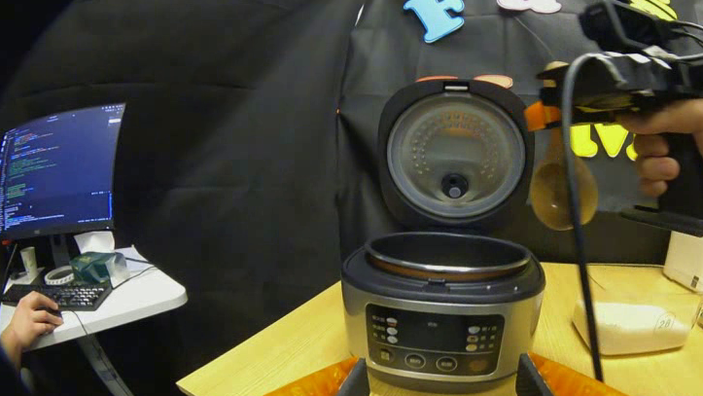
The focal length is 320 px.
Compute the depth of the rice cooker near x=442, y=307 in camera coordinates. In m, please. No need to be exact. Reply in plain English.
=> Measured from the camera, the rice cooker near x=442, y=307 is 0.23 metres away.
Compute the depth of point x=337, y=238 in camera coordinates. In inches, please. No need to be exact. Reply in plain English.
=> Along the camera's viewing axis, point x=337, y=238 is 42 inches out.
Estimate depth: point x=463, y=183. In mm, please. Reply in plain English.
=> Point x=463, y=183 lies at roughly 416 millimetres from the camera.
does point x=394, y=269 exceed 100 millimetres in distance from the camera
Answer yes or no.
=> Yes.
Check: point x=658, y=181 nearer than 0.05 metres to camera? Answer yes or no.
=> No.
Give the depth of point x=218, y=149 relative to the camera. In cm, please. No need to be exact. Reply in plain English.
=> Measured from the camera, point x=218, y=149 is 88 centimetres away.
